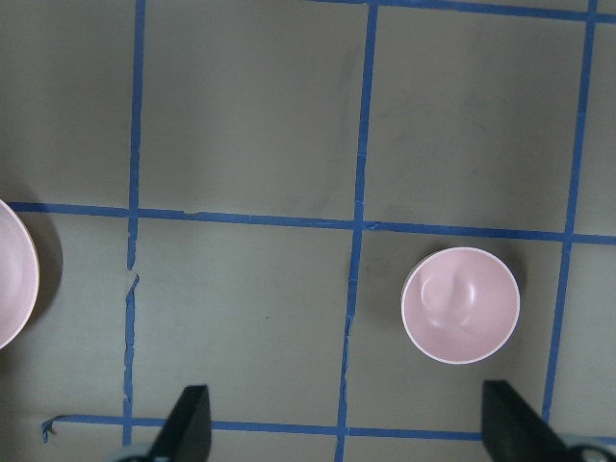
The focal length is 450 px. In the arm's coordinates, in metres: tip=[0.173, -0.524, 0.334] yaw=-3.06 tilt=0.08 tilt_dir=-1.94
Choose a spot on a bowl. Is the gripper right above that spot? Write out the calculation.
Bowl: at (460, 294)
Spot straight below the gripper: (313, 274)
Offset right in the image ≈ 0.163 m
Offset up in the image ≈ -0.025 m
Image right, in the arm's axes = (cos(yaw), sin(yaw)) = (cos(-3.06), sin(-3.06)) = (-0.997, -0.082)
Image up, in the arm's axes = (-sin(yaw), cos(yaw)) = (0.082, -0.997)
Move = offset right · image right + offset up · image up = 0.163 · (-0.997, -0.082) + (-0.025) · (0.082, -0.997) = (-0.165, 0.012) m
New position = tip + move = (0.173, -0.524) + (-0.165, 0.012) = (0.008, -0.512) m
Distance to move = √((-0.165)² + 0.012²) = 0.165 m
Lined up (within 0.02 m)? 0.165 ≥ 0.02, so no
